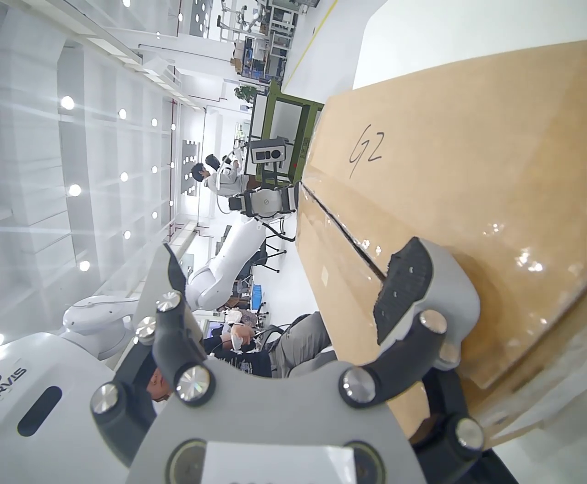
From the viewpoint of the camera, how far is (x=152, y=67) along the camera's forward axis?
199.17 inches

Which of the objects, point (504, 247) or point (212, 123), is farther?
point (212, 123)

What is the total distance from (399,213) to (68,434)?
0.471 meters

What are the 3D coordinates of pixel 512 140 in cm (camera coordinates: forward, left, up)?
(7.2, -8.5, 3.5)

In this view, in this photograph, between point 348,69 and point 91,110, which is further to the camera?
point 91,110

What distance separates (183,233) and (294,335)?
630.0 cm

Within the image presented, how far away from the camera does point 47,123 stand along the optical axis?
328.3cm

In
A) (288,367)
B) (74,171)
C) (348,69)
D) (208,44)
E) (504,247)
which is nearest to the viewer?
(504,247)

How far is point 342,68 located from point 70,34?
4714mm

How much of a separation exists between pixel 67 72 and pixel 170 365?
5711 millimetres

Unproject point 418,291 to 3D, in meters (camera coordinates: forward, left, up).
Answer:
(0.070, -0.045, -0.018)

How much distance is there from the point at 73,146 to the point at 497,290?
18.462ft

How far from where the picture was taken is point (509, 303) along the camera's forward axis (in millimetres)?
68

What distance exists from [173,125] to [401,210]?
26.015ft

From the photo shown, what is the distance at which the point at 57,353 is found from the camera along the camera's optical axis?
1.091ft

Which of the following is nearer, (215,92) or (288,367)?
(288,367)

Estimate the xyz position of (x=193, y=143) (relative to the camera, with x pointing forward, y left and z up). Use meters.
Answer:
(6.604, 2.662, 2.782)

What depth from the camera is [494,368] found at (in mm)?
70

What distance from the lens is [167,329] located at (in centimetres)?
7.4

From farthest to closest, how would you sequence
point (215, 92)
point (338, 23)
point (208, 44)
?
point (215, 92) → point (208, 44) → point (338, 23)

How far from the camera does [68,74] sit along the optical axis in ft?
11.382

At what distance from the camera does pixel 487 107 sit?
81 mm

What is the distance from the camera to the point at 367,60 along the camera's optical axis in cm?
49.8
